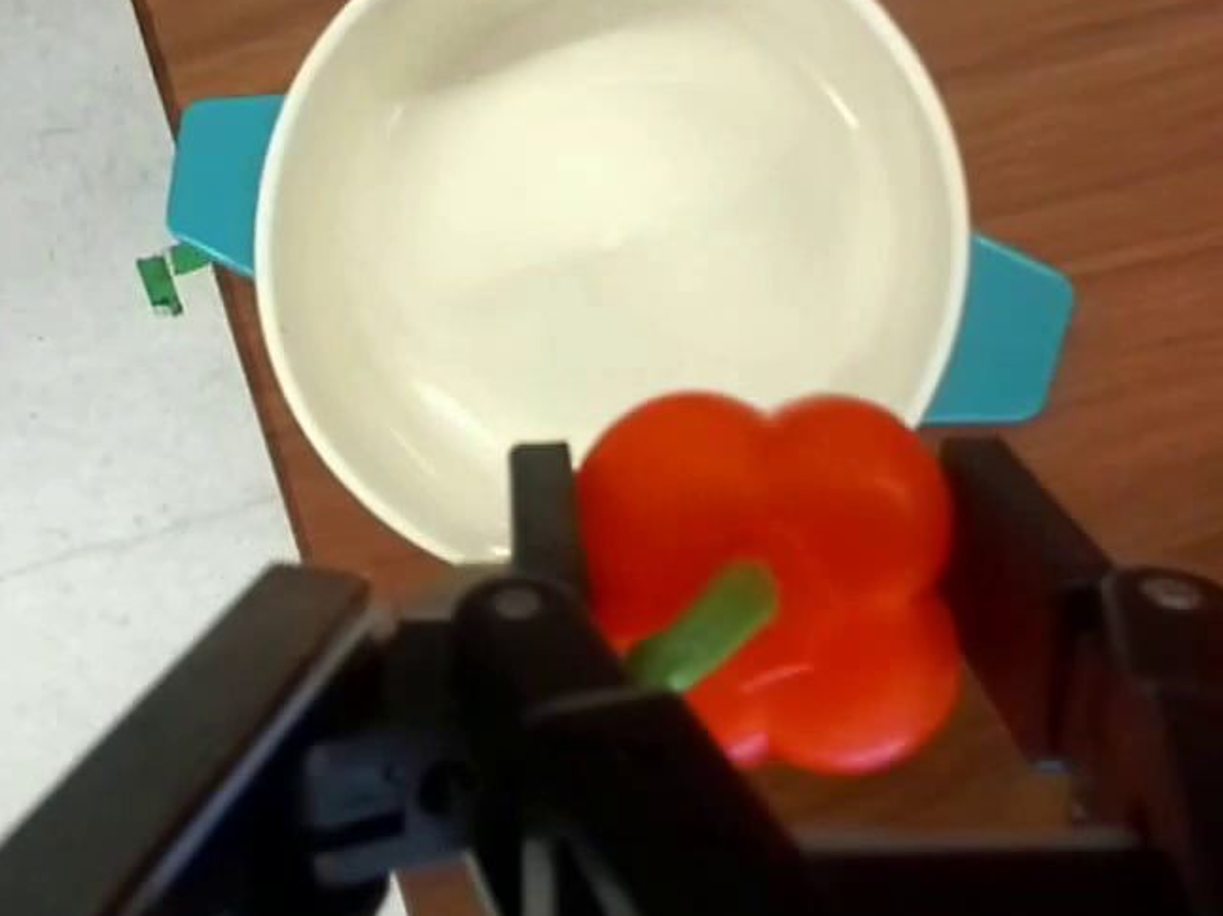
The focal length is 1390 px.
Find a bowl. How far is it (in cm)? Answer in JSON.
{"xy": [602, 156], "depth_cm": 29.2}
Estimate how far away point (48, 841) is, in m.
0.092
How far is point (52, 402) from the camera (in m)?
1.074
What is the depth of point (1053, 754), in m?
0.137
